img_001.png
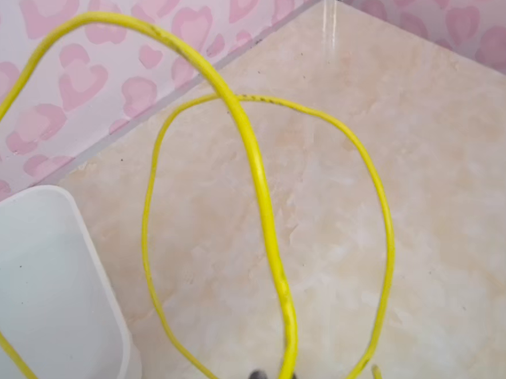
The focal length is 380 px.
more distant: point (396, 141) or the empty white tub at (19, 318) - Point (396, 141)
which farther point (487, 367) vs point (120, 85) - Point (120, 85)
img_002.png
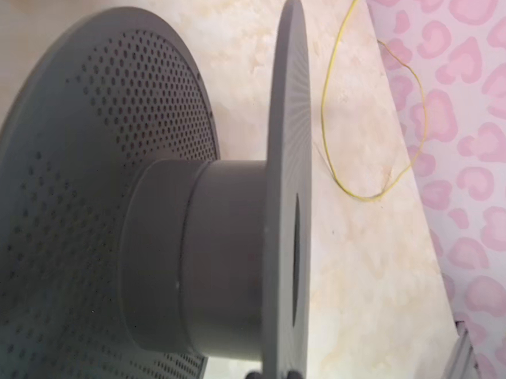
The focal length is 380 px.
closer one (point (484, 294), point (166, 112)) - Point (166, 112)
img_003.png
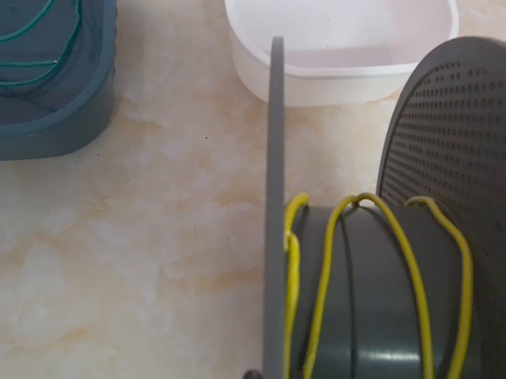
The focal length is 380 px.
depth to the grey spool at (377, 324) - 11.7 centimeters
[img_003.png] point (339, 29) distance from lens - 32.1 centimeters
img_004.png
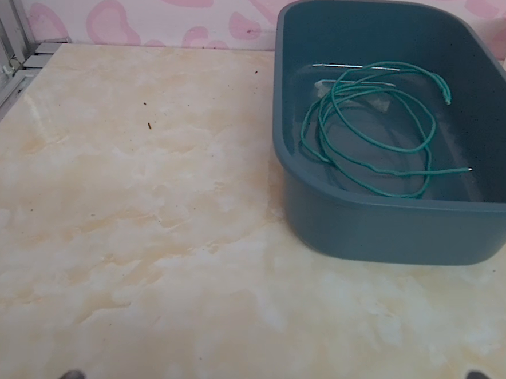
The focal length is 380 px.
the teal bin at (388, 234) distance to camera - 20.4 centimeters
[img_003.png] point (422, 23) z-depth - 28.4 centimeters
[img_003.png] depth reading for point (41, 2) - 29.2 centimeters
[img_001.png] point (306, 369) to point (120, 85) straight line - 42.2 centimeters
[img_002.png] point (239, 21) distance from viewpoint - 35.7 centimeters
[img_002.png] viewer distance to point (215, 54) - 32.2 centimeters
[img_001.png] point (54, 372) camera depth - 37.7 centimeters
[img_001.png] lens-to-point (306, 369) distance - 34.8 centimeters
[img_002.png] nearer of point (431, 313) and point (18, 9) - Point (18, 9)
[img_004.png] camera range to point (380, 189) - 27.5 centimeters
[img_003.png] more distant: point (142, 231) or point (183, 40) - Point (183, 40)
